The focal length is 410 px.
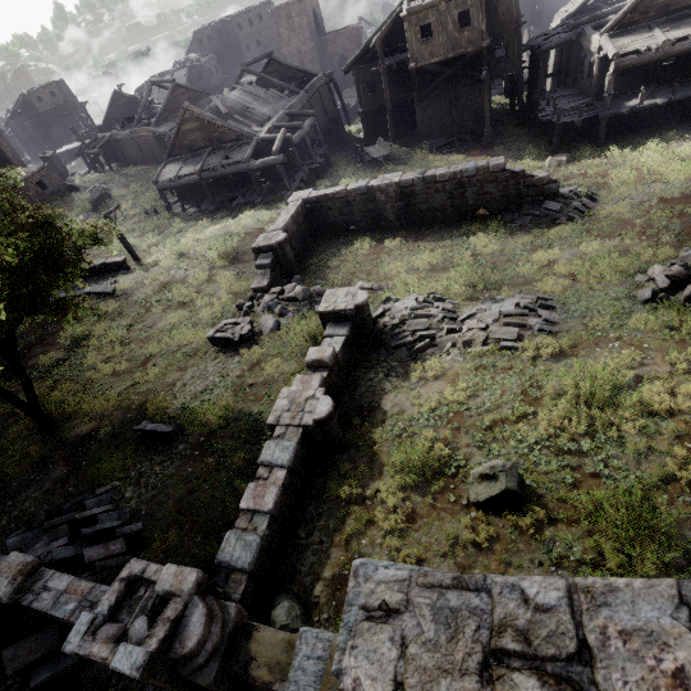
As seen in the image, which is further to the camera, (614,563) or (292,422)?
(292,422)

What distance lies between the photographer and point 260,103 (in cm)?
3271

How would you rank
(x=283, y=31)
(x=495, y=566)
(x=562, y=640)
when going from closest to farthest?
(x=562, y=640) → (x=495, y=566) → (x=283, y=31)

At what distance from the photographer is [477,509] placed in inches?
321

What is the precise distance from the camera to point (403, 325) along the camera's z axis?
46.5 feet

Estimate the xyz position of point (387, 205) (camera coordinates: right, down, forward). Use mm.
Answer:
(2074, -7063, 20909)

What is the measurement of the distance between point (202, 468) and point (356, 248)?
13.5 m

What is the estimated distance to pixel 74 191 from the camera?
38831 mm

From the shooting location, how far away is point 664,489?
24.1ft

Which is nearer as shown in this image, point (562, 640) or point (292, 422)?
point (562, 640)

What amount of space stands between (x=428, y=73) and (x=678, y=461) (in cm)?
3164

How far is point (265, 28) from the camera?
6524 centimetres

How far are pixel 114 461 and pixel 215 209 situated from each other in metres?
24.3

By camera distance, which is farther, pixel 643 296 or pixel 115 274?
pixel 115 274

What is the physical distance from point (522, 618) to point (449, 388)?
30.9 feet

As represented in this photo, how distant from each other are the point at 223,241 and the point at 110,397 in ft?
37.7

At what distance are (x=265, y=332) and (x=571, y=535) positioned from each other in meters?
12.0

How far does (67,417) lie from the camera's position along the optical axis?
14.5 meters

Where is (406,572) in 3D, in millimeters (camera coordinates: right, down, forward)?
(428, 1610, 2877)

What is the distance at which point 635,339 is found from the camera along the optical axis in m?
10.7

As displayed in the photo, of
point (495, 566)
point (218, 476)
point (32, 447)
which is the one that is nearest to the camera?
point (495, 566)

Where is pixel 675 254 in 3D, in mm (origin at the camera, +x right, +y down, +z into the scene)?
(10618, -2947, 13612)

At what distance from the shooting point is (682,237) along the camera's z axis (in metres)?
14.3
